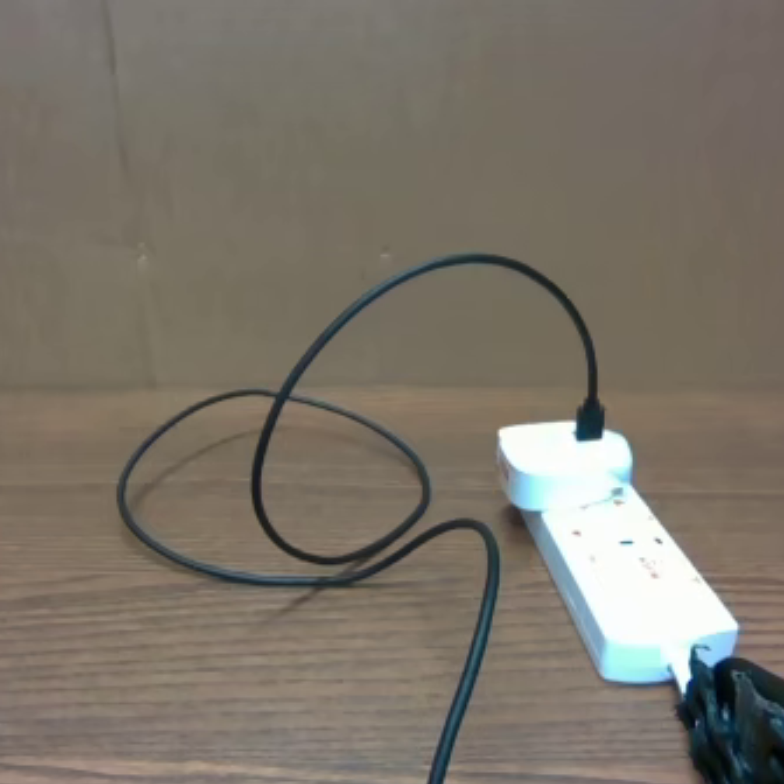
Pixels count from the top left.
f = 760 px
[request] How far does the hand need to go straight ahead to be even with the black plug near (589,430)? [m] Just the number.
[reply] 0.300
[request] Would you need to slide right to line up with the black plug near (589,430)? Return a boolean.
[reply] True
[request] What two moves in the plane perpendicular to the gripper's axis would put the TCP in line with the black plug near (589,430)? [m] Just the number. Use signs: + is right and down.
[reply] (0.135, 0.106)
